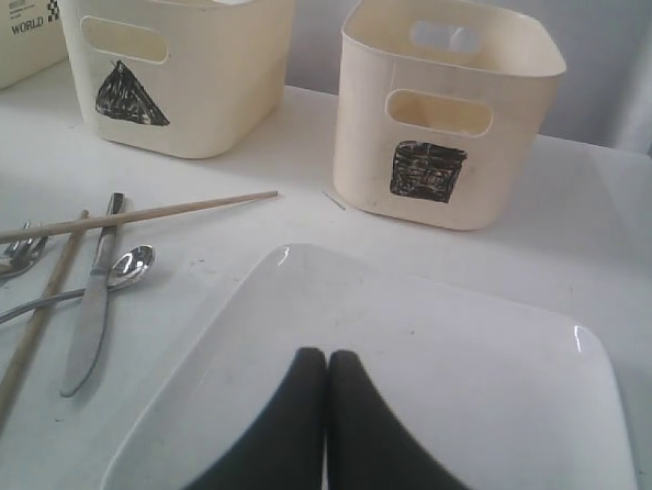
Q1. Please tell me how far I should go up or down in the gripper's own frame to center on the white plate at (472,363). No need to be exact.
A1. Move the gripper 12 cm down.

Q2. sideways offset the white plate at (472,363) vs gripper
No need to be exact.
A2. Should be 9 cm right.

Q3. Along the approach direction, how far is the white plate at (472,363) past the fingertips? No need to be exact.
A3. 20 cm along the approach axis.

